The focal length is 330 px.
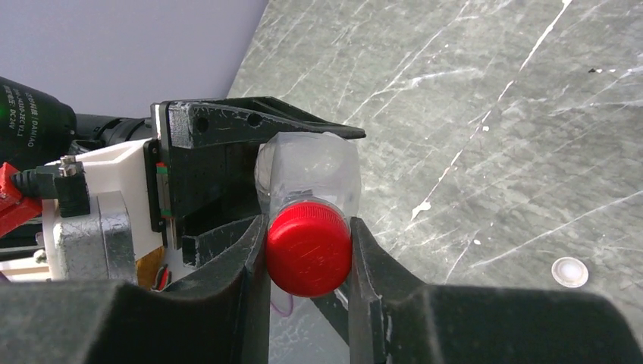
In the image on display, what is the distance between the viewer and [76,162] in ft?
0.392

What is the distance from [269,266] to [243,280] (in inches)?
0.47

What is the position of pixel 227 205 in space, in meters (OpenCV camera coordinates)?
(-0.063, 0.016, 0.209)

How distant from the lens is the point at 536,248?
37.2 centimetres

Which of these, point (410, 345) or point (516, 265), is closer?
point (410, 345)

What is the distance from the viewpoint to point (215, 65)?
2.321 feet

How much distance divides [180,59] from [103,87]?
14.9 centimetres

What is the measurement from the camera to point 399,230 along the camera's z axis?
1.555 feet

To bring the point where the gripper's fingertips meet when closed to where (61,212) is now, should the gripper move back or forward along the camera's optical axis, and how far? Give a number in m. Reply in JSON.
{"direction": "back", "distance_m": 0.035}

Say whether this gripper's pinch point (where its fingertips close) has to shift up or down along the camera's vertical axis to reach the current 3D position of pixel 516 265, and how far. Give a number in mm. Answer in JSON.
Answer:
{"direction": "down", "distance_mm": 81}

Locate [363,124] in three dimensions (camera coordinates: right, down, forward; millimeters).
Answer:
(57, -88, 520)

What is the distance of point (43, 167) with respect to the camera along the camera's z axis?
0.390 feet

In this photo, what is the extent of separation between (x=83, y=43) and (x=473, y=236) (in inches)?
26.34

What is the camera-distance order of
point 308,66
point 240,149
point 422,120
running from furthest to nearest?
point 308,66 > point 422,120 > point 240,149

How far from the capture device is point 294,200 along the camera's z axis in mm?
134

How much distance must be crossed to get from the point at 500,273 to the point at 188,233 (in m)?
0.363

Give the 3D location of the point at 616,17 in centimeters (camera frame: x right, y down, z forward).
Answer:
(30.1, -17.0, 33.9)

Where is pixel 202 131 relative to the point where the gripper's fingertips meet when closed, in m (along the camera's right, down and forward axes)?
(-0.056, -0.043, 0.012)

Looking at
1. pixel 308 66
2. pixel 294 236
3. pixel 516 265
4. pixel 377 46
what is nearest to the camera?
pixel 294 236

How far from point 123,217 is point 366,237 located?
9.1 cm

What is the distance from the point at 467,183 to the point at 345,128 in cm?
26.4

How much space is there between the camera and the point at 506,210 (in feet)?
1.286

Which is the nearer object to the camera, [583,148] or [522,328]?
[522,328]

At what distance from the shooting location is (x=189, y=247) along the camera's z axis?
17.4 centimetres

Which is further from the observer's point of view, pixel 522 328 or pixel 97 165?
pixel 97 165

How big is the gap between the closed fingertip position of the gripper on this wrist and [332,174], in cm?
2.5

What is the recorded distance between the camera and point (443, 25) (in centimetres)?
44.9
